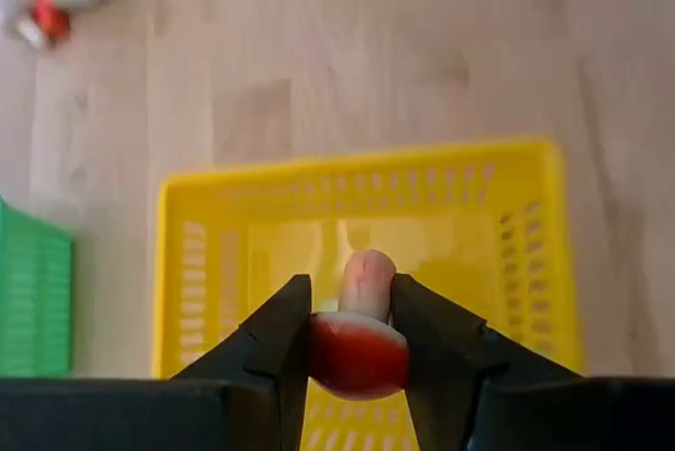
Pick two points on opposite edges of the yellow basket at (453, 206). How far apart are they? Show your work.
Physical span ≈ 14.9 cm
Edges: (157, 262), (569, 254)
Span in the image = √((569 - 157)² + (262 - 254)²) = 412 px
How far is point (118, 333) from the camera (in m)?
0.235
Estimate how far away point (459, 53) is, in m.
0.202
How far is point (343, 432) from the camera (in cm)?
15.9
